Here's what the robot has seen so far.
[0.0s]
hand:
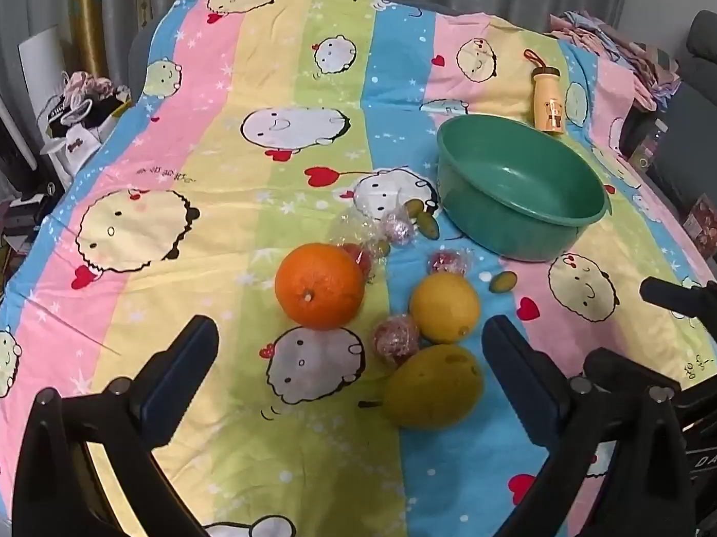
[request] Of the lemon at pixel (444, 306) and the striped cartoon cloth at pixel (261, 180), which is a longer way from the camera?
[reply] The striped cartoon cloth
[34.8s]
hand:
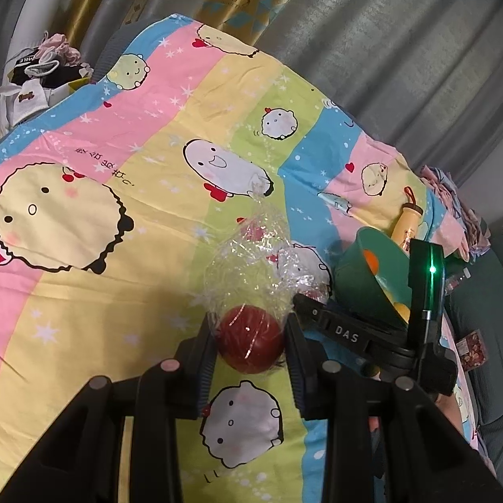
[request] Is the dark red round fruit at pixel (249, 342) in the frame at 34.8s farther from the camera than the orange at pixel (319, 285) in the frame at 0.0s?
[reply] No
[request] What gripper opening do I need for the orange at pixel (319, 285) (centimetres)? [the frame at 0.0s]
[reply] 6.5 centimeters
